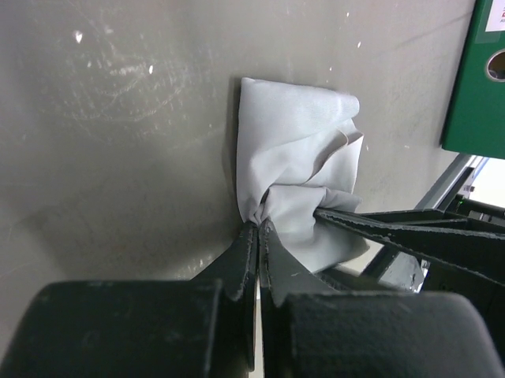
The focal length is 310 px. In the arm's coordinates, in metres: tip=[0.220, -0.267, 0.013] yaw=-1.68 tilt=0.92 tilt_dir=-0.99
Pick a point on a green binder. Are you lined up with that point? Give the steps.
Green binder: at (476, 114)
Where the gripper would land if lowered vertically: (251, 225)
Offset right in the image ≈ 0.290 m
Offset up in the image ≈ 0.034 m
Image right, in the arm's axes = (cos(yaw), sin(yaw)) = (cos(-1.68), sin(-1.68)) = (-0.109, -0.994)
Image up, in the arm's axes = (-sin(yaw), cos(yaw)) = (0.994, -0.109)
Move = offset right × image right + offset up × image up = 0.290 × (-0.109, -0.994) + 0.034 × (0.994, -0.109) = (0.002, -0.292) m
New position = tip + move = (0.220, -0.267) + (0.002, -0.292) = (0.222, -0.559) m
Length of the move = √(0.002² + (-0.292)²) = 0.292 m
Lined up (within 0.02 m)? 0.292 ≥ 0.02, so no
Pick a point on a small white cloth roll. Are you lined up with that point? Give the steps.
Small white cloth roll: at (298, 147)
Where the gripper would land if lowered vertically: (251, 225)
Offset right in the image ≈ 0.028 m
Offset up in the image ≈ 0.035 m
Image right, in the arm's axes = (cos(yaw), sin(yaw)) = (cos(-1.68), sin(-1.68)) = (-0.109, -0.994)
Image up, in the arm's axes = (-sin(yaw), cos(yaw)) = (0.994, -0.109)
Move = offset right × image right + offset up × image up = 0.028 × (-0.109, -0.994) + 0.035 × (0.994, -0.109) = (0.032, -0.032) m
New position = tip + move = (0.220, -0.267) + (0.032, -0.032) = (0.252, -0.299) m
Length of the move = √(0.032² + (-0.032)²) = 0.045 m
Lined up (within 0.02 m)? 0.045 ≥ 0.02, so no
